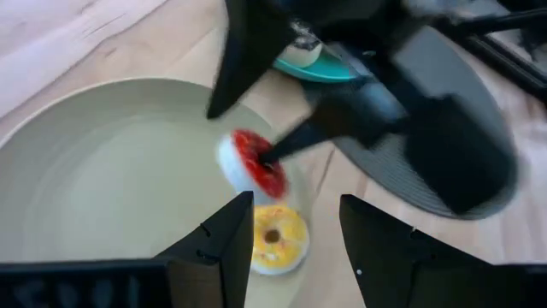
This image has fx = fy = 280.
<question>In gripper terms, how much left/right and up/down until the tool tip points at the yellow donut @ (282, 236)? Answer in cm.</question>
<answer>left by 0.6cm / down by 6.1cm</answer>
<question>How far is the beige plate @ (113, 183) from where the fingertips are? Answer in cm.</question>
<answer>about 14.2cm</answer>
<question>How far does the hand need to go straight ahead to be even with the yellow donut @ (282, 236)? Answer in cm.</question>
<answer>about 6.4cm</answer>
